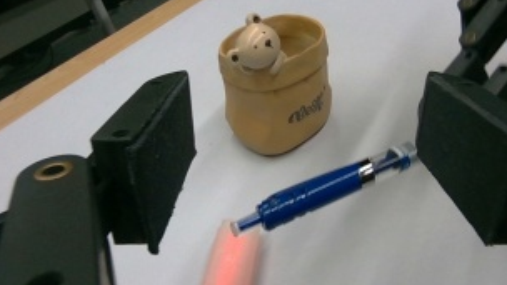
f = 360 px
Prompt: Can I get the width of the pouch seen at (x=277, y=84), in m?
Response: Around 0.075 meters

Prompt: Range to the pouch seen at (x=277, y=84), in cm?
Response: Around 23.7 centimeters

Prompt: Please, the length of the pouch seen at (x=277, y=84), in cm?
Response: Around 10.7 centimeters

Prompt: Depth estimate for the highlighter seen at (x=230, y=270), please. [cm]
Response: Around 19.7 centimeters

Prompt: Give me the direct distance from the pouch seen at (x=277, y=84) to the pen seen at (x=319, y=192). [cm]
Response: Around 10.6 centimeters

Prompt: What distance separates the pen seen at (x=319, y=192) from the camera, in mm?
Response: Around 146 millimeters

